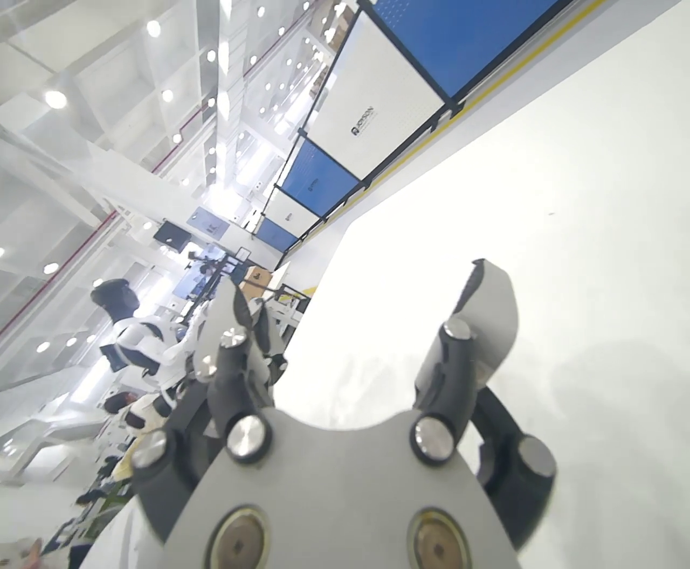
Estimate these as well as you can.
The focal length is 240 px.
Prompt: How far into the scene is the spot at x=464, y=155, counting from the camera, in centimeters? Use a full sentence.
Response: The estimated depth of the spot at x=464, y=155 from the camera is 42.4 cm.

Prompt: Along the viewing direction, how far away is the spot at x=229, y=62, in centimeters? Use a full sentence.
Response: Relative to the camera, the spot at x=229, y=62 sits at a depth of 403.0 cm.

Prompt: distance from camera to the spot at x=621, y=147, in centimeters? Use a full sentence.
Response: Along the camera's viewing axis, the spot at x=621, y=147 is 20.7 cm out.

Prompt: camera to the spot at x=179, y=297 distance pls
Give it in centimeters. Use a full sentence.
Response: From where the picture was taken, the spot at x=179, y=297 is about 430.7 cm away.

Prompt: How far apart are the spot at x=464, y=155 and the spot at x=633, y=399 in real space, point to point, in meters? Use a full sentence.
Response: The 3D distance between the spot at x=464, y=155 and the spot at x=633, y=399 comes to 0.399 m.

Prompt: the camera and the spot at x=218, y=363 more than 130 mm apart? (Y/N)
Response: N.

